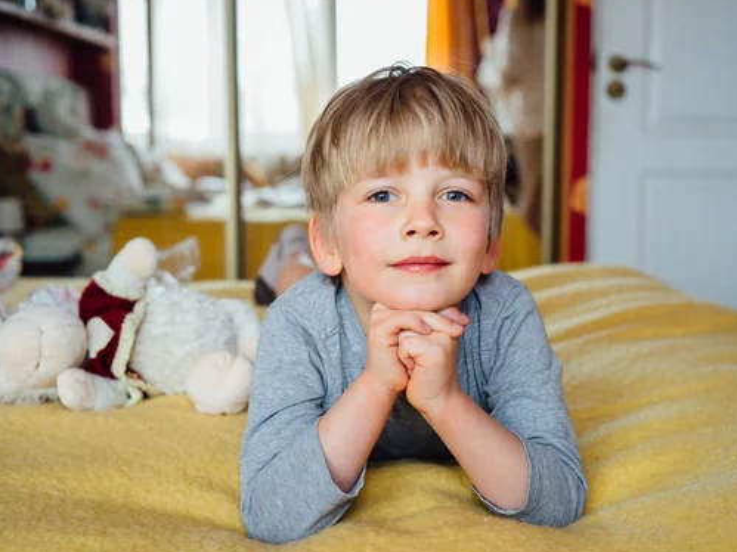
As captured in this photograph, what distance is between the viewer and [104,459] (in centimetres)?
90

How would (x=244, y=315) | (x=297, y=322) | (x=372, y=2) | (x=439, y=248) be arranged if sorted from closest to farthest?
(x=439, y=248)
(x=297, y=322)
(x=244, y=315)
(x=372, y=2)

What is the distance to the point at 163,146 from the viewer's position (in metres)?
3.36

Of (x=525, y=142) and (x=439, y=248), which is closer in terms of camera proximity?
(x=439, y=248)

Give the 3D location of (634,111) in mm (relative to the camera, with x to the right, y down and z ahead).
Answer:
(1103, -683, 3360)

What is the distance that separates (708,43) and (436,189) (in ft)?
9.68

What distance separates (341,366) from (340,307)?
0.07 metres

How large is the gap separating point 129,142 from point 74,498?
272 centimetres

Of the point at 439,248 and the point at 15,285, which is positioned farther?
the point at 15,285

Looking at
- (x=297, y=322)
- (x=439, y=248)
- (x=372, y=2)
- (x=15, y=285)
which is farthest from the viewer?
(x=372, y=2)

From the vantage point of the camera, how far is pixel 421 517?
731 mm

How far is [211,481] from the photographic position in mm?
883

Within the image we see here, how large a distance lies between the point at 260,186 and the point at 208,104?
1.29ft

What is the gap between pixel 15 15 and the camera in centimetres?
345

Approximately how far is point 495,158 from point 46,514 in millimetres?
543

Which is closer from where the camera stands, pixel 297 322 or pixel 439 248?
pixel 439 248

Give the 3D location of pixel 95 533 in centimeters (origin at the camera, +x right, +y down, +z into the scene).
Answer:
(-24, 22, 70)

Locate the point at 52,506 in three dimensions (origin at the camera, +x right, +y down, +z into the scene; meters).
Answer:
(-0.30, 0.22, 0.78)

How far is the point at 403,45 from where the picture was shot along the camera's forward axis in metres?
2.88

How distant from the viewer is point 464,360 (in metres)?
0.91

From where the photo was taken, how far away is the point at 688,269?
336 centimetres

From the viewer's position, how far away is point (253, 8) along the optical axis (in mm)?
3103

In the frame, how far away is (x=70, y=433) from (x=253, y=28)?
96.0 inches
